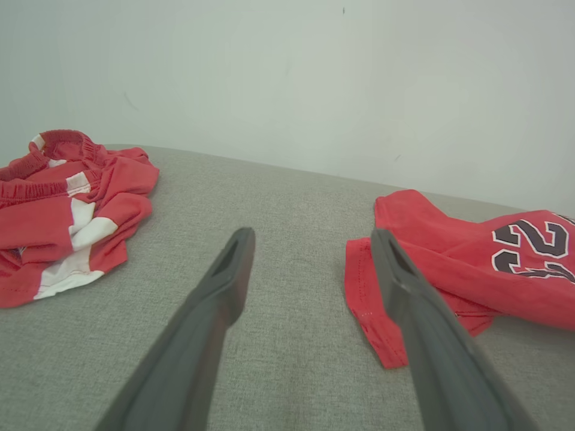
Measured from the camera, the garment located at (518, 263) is 11 in away.
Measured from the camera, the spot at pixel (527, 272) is 10 in away.
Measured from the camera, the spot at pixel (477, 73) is 22 in away.
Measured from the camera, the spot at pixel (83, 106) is 24 in away.
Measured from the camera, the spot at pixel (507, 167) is 25 in away.
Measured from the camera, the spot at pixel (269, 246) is 11 in away.
